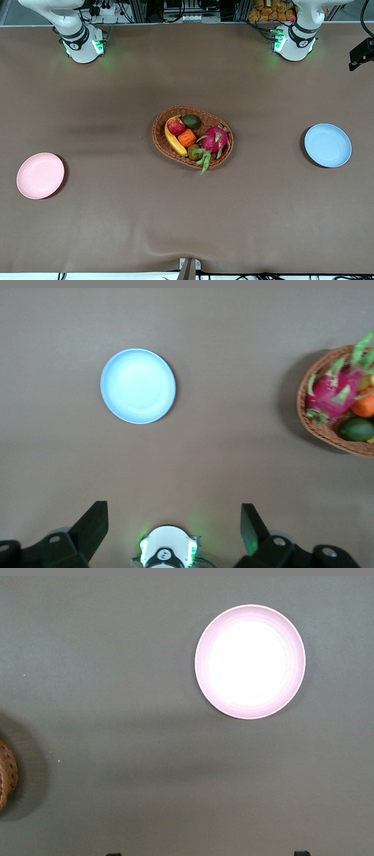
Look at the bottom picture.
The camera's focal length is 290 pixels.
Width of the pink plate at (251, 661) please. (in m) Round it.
about 0.20m
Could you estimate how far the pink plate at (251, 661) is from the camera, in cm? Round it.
about 53cm
